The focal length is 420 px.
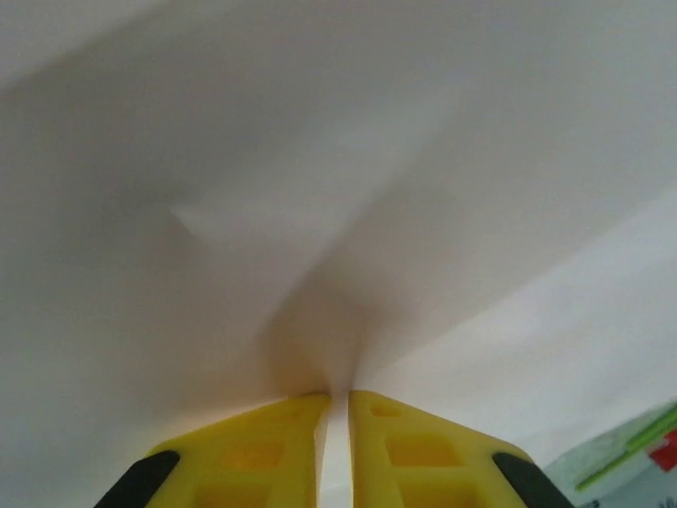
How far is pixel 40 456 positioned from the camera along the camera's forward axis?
0.07 m

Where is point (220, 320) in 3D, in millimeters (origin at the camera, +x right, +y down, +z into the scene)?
(-17, 10, 65)

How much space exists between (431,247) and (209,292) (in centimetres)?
3.9

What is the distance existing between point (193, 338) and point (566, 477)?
341 mm

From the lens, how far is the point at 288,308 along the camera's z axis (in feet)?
0.23

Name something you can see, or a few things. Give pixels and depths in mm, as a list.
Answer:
- paper (317, 191): 57 mm

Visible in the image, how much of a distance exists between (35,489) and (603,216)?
125 mm

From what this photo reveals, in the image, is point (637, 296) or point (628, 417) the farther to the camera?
point (628, 417)

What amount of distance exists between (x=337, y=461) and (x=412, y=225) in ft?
0.25

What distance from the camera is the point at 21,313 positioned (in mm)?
51

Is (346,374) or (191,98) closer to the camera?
(191,98)

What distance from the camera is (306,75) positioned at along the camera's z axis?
0.05 metres

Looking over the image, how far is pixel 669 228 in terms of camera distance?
0.358ft

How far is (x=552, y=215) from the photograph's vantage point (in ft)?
0.27

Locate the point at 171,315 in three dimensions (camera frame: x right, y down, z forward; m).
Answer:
(-0.023, 0.009, 0.061)

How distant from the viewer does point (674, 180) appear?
0.311 feet

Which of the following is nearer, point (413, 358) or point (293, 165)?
point (293, 165)

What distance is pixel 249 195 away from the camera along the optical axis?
0.05 metres
